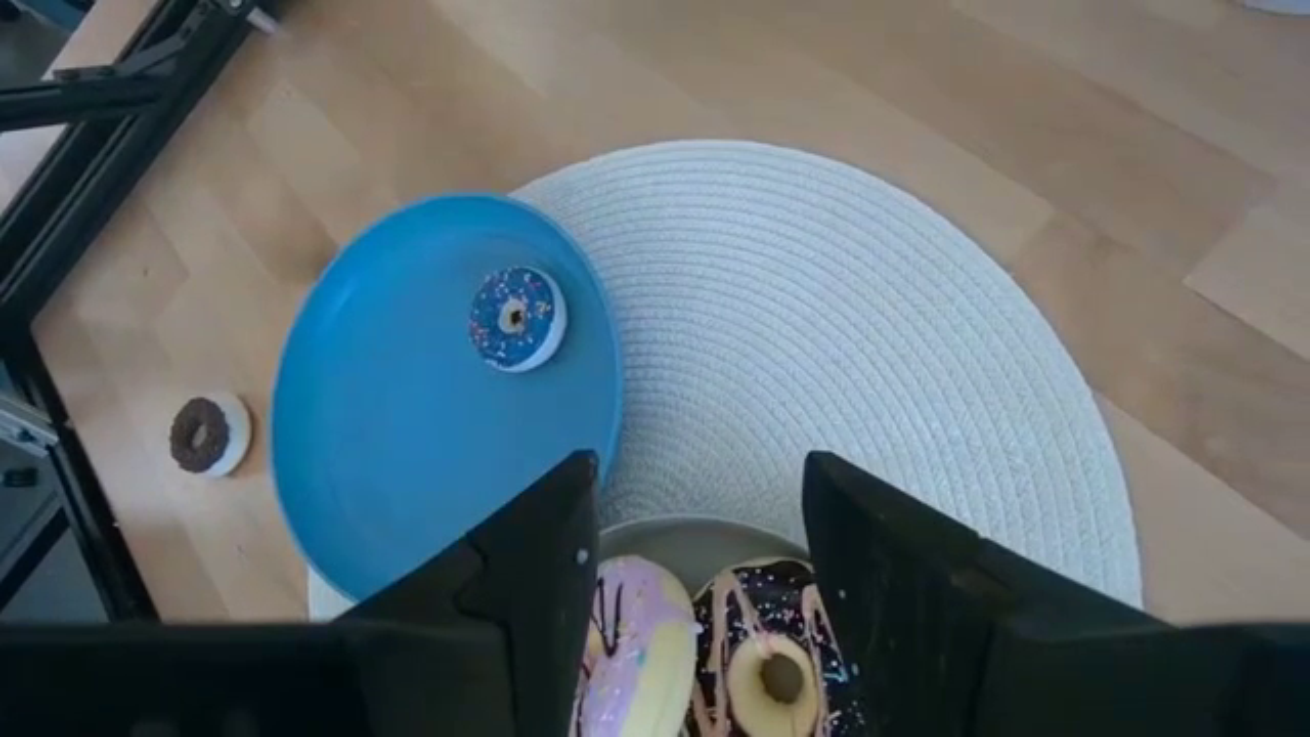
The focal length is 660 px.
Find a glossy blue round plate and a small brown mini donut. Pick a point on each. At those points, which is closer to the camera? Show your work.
Glossy blue round plate: at (391, 439), depth ≈ 34.5 cm
Small brown mini donut: at (201, 435), depth ≈ 39.6 cm
Comparison: 34.5 < 39.6
Closer to the camera: glossy blue round plate
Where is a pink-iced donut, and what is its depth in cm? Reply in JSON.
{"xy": [639, 623], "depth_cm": 22.9}
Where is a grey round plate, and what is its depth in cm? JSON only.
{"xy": [676, 537], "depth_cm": 27.6}
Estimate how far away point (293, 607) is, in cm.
35.9
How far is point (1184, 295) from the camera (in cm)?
23.7
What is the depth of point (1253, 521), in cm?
21.8
